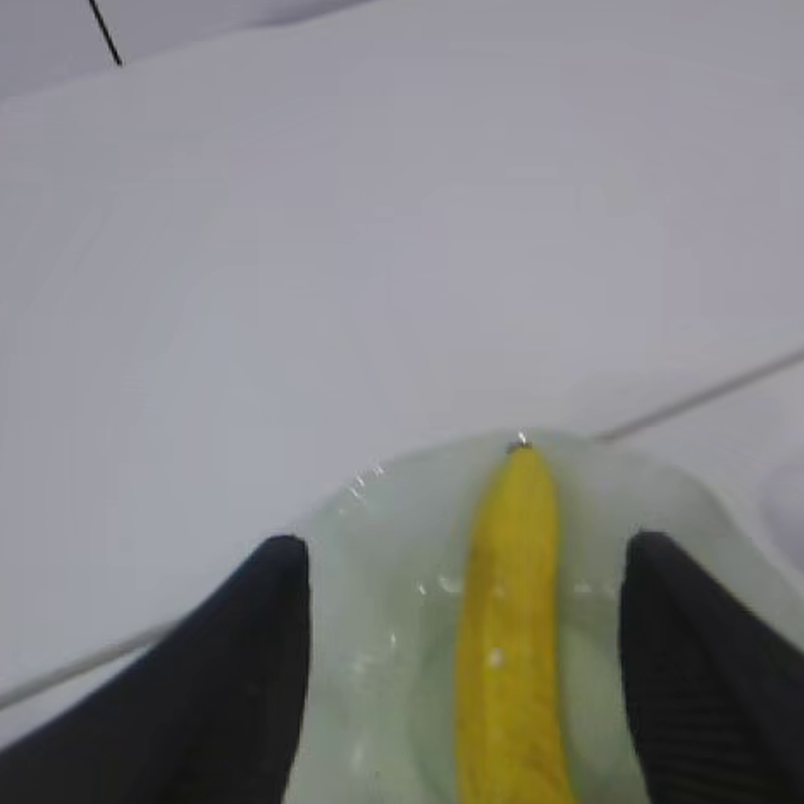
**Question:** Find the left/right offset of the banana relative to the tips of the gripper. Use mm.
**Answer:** 19 to the right

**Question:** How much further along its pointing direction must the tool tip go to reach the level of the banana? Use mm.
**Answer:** 157

